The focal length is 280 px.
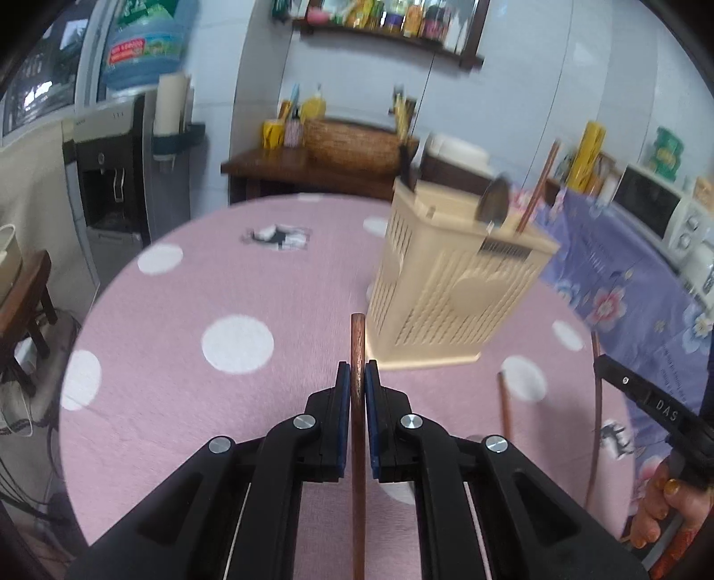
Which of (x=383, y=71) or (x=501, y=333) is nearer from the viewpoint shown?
(x=501, y=333)

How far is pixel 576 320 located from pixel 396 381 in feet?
1.40

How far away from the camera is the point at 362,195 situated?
28.73 inches

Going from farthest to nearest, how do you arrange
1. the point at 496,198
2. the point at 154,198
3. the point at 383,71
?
the point at 383,71 → the point at 154,198 → the point at 496,198

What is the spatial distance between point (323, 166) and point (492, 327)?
2.326 ft

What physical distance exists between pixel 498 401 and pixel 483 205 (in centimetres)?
19.4

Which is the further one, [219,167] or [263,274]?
[219,167]

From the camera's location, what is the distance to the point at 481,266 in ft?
0.60

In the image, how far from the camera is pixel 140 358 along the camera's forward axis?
192mm

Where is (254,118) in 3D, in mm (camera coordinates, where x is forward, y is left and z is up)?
(769, 370, 645)

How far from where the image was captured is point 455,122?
0.93 meters

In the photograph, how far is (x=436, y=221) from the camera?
0.15 metres

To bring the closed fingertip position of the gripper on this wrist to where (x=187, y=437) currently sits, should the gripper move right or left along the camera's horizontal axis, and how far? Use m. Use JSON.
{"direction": "left", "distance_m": 0.129}

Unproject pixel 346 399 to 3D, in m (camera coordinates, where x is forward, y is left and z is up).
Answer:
(0.089, 0.004, -0.034)

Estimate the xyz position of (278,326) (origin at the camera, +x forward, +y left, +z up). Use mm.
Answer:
(265, 79, -27)

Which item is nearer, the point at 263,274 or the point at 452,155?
the point at 263,274

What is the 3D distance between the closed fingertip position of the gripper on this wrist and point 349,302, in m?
0.19

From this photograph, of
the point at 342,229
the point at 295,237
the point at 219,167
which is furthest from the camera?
the point at 219,167

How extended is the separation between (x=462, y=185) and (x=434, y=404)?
63.4 cm

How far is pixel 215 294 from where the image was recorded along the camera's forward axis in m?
0.28

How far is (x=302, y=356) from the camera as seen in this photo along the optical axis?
0.803 feet

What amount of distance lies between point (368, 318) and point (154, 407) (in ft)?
0.71

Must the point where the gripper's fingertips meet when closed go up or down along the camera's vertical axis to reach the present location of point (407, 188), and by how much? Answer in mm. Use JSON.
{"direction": "up", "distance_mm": 114}

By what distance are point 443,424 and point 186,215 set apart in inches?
39.70

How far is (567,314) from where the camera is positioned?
1.363 ft

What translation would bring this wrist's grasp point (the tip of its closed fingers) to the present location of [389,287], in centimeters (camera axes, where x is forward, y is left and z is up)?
(8.3, -2.5, 4.4)

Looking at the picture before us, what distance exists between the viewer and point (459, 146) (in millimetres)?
607
